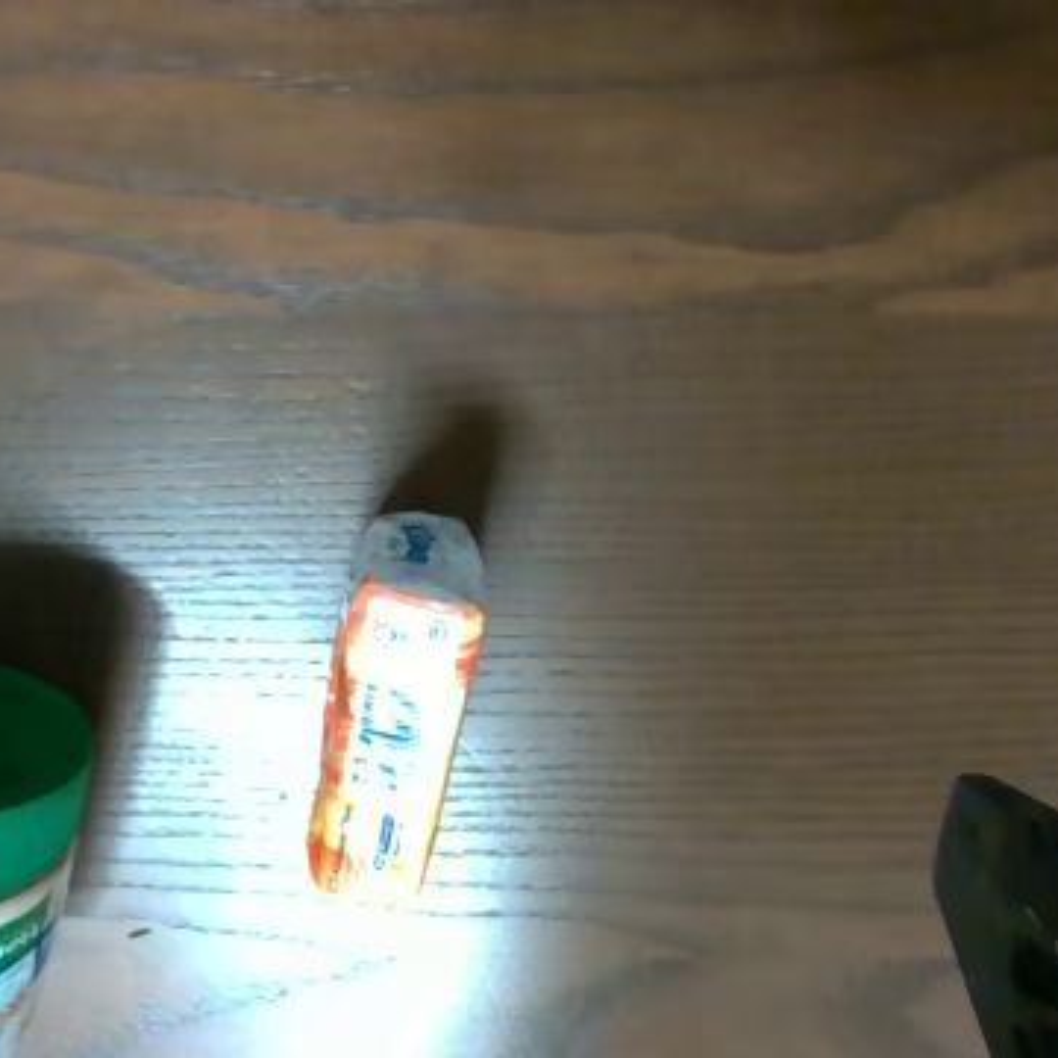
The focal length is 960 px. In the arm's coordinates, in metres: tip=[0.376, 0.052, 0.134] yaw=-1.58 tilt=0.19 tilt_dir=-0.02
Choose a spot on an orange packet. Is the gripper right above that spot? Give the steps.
Orange packet: at (407, 648)
Spot straight below the gripper: (436, 587)
Gap right in the image ≈ -0.005 m
Gap up in the image ≈ -0.011 m
Image right, in the arm's axes = (cos(yaw), sin(yaw)) = (cos(-1.58), sin(-1.58)) = (-0.009, -1.000)
Image up, in the arm's axes = (-sin(yaw), cos(yaw)) = (1.000, -0.009)
Move = gap right · image right + gap up · image up = -0.005 · (-0.009, -1.000) + (-0.011) · (1.000, -0.009) = (-0.011, 0.005) m
New position = tip + move = (0.376, 0.052) + (-0.011, 0.005) = (0.365, 0.057) m
Length of the move = √((-0.011)² + 0.005²) = 0.012 m
Lined up (within 0.02 m)? 0.012 < 0.02, so yes
